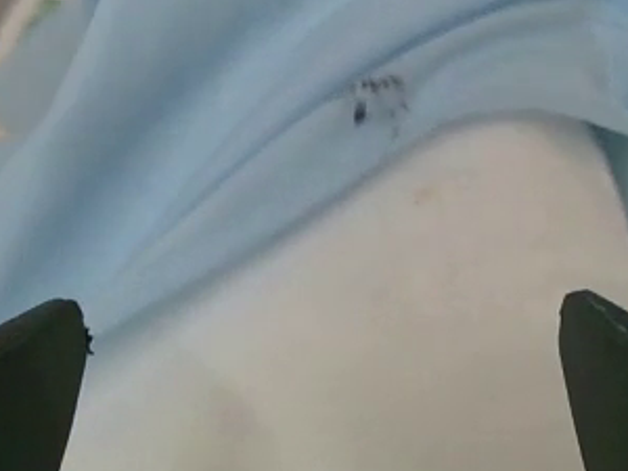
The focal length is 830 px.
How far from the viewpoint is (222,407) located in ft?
1.325

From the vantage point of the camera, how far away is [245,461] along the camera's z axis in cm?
39.2

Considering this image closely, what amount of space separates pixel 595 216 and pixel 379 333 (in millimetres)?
107

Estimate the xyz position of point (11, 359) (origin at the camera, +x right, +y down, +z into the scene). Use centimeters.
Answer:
(-4.3, 1.8, 12.0)

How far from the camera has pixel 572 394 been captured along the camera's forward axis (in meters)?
0.143

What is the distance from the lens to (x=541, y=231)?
337 mm

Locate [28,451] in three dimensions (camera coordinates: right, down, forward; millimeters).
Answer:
(-42, 32, 125)

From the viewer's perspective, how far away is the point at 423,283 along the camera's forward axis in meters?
0.361

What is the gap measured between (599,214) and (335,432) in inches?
5.89

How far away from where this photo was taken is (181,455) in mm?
411

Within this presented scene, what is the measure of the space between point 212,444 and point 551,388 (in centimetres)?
16.8

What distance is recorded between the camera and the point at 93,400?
447 mm

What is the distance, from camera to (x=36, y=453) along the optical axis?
12.8 cm

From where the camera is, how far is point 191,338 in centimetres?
42.4

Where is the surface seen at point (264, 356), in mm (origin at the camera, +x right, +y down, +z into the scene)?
(-23, 58, 398)
